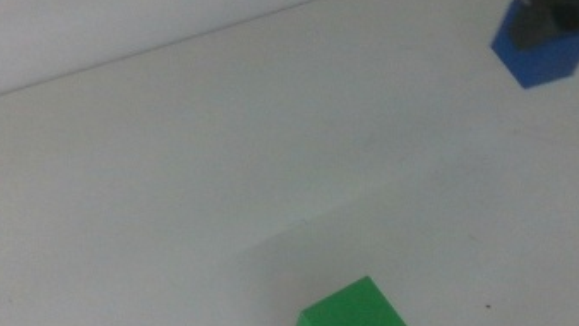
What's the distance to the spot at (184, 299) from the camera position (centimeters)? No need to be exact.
57 centimeters
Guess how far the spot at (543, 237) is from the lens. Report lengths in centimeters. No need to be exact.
63 centimeters
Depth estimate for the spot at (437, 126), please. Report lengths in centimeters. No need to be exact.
70 centimeters
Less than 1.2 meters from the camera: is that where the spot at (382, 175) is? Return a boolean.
true
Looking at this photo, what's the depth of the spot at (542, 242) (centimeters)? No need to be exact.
62 centimeters
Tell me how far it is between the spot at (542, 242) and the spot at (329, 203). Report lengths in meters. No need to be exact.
0.18 meters
